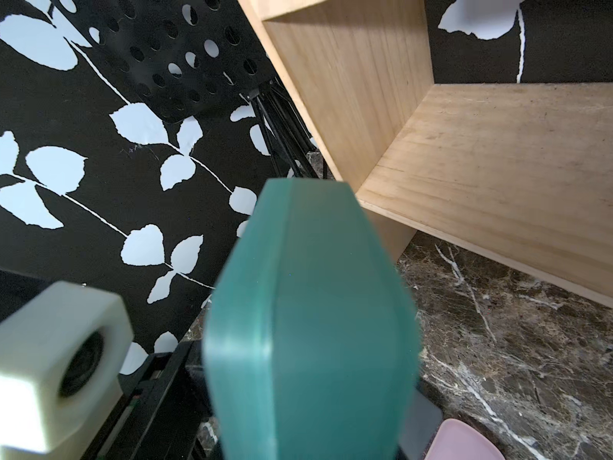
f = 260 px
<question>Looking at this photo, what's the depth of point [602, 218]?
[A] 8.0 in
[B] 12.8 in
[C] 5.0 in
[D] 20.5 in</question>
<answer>A</answer>
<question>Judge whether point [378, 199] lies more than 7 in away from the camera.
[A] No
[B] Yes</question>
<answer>B</answer>
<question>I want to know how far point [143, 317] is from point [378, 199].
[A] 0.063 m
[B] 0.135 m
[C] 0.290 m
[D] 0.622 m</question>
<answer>D</answer>
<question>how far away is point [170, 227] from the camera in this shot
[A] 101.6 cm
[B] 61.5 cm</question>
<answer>B</answer>
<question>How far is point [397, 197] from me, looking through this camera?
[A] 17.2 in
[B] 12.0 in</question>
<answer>B</answer>
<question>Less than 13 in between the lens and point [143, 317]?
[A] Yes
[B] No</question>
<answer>B</answer>
